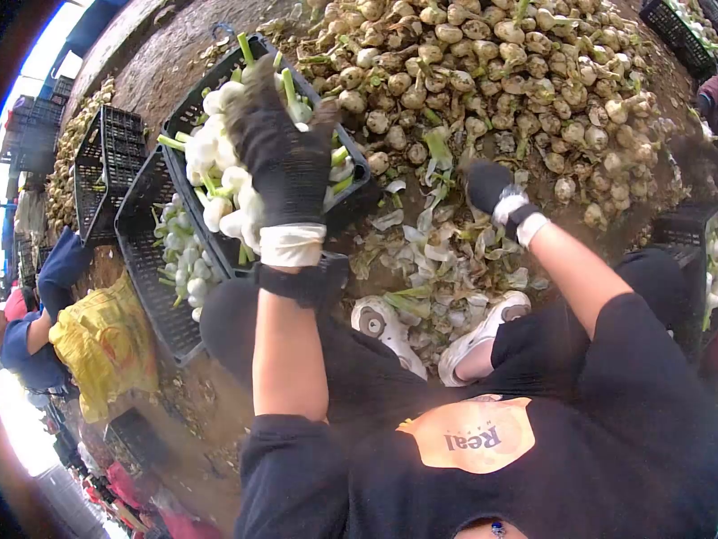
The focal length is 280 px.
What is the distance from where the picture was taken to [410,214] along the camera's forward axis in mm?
594

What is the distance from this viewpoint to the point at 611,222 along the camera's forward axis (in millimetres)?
474

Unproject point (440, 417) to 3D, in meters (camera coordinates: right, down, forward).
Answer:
(0.079, 0.152, 0.243)

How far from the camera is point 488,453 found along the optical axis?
7.51 inches

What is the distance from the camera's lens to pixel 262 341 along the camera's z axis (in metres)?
0.243

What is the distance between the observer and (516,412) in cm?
20.7

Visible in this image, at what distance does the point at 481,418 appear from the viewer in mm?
229

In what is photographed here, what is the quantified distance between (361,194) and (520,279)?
1.384 feet

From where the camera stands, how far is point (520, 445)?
6.77 inches

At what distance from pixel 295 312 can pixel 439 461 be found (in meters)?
0.180

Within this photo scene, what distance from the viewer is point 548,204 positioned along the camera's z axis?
21.37 inches

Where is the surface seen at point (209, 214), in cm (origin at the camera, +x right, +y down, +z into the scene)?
(-25.9, -9.3, 42.0)

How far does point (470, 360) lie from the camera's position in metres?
0.533

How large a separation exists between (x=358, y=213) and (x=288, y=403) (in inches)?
18.10

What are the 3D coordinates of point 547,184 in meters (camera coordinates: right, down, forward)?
(0.448, -0.206, 0.526)
